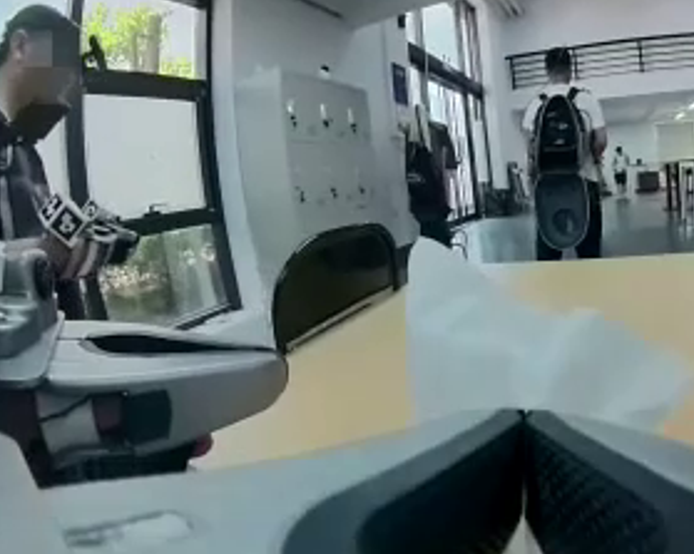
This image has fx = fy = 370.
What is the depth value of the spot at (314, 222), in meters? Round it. 2.34 m
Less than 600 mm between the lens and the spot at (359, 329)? no
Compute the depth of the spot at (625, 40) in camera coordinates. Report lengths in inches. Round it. 123 in
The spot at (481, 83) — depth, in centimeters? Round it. 448 cm
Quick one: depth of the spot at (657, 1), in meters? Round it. 2.72 m
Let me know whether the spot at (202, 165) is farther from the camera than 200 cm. yes
